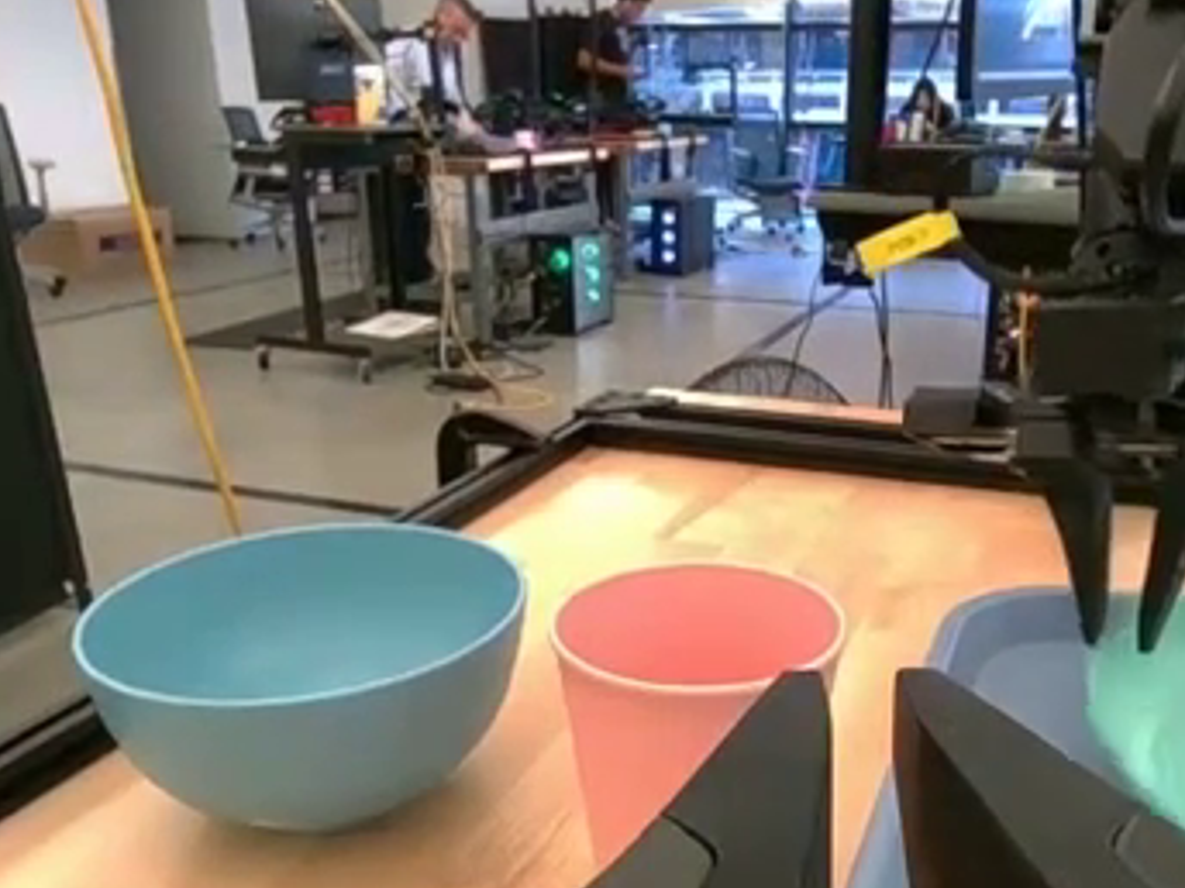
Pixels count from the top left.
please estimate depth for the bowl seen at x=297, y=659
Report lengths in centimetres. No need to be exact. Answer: 45 cm or so.
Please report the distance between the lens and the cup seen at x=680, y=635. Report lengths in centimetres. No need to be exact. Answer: The camera is 34 cm from the cup seen at x=680, y=635.
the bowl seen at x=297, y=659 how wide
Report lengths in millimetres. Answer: 128 mm or so.
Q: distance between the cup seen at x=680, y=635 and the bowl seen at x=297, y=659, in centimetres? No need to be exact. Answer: About 19 cm apart.
